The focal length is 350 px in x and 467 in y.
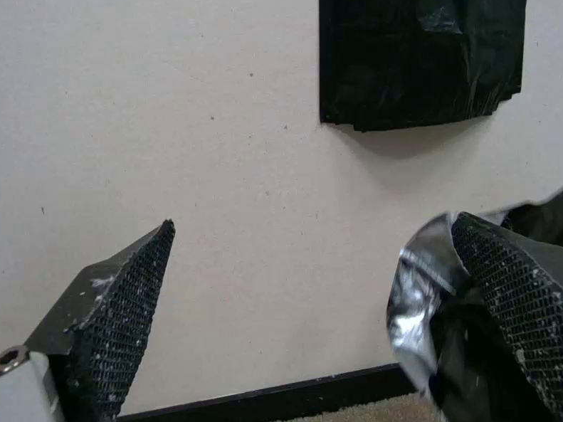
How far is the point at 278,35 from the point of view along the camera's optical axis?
48.3cm

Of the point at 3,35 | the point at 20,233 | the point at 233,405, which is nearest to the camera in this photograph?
the point at 3,35

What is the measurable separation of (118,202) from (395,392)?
1.784 ft

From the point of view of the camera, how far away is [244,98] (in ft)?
1.65

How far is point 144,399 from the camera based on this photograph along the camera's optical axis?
608mm

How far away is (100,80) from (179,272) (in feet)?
0.79

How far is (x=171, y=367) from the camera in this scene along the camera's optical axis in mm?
600

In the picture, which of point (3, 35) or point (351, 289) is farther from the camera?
point (351, 289)

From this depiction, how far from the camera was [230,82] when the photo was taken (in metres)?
0.49

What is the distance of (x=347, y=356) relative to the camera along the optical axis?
63.0 cm

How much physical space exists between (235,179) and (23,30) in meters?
0.32

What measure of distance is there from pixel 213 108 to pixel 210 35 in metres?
0.08

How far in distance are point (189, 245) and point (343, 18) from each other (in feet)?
1.12

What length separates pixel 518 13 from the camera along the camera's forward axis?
0.49 meters

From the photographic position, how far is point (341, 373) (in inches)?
25.10

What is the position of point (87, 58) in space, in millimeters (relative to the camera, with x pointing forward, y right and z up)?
(470, -265, 157)

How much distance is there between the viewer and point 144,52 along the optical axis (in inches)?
18.68

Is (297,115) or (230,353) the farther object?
(230,353)

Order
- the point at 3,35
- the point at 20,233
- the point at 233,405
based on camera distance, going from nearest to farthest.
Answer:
the point at 3,35 → the point at 20,233 → the point at 233,405

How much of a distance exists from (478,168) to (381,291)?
8.66 inches

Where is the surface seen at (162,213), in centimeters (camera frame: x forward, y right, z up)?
(53.2, -18.1, -0.3)

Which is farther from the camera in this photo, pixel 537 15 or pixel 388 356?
pixel 388 356

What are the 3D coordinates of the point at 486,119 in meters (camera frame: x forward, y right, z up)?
(0.538, 0.324, 0.109)
